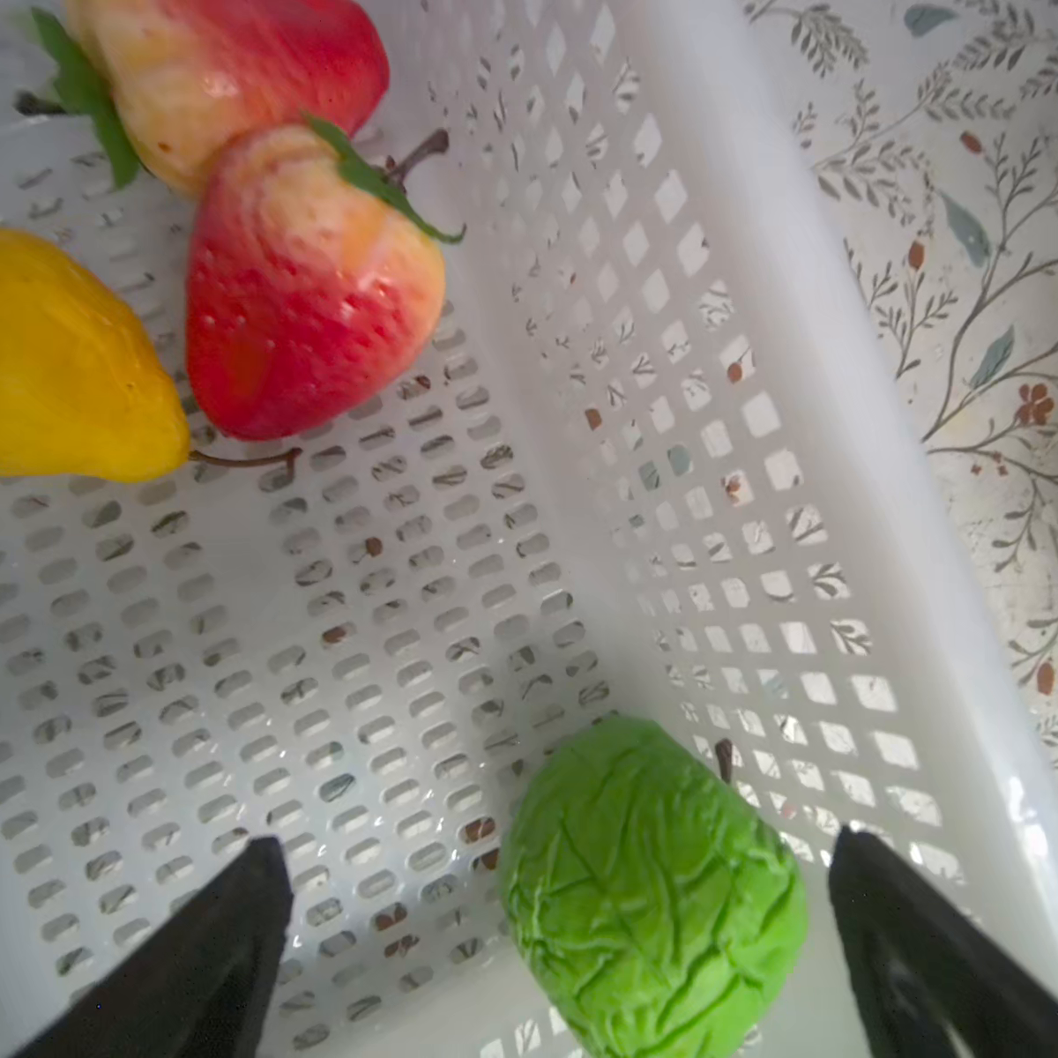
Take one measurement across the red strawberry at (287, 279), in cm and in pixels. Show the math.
Actual span ~ 6.0 cm
Endpoints: (189, 269), (443, 297)
Span in the image = sqrt((443 - 189)**2 + (297 - 269)**2) = 256 px
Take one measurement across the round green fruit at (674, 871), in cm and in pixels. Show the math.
Actual span ~ 5.6 cm
Endpoints: (549, 997), (744, 802)
Span in the image = sqrt((744 - 549)**2 + (997 - 802)**2) = 276 px
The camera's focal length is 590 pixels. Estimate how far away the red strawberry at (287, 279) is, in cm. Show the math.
Depth = focal length * actual span / span in the image = 590 * 6.0 / 256 = 13.8 cm
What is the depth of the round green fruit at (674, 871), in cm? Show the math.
Depth = focal length * actual span / span in the image = 590 * 5.6 / 276 = 12.0 cm
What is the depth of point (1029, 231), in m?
0.226
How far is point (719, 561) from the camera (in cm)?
13.7
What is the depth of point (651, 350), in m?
0.131
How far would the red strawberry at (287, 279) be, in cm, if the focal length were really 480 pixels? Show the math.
Depth = focal length * actual span / span in the image = 480 * 6.0 / 256 = 11.2 cm
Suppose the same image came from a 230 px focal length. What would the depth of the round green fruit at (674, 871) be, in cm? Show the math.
Depth = focal length * actual span / span in the image = 230 * 5.6 / 276 = 4.7 cm
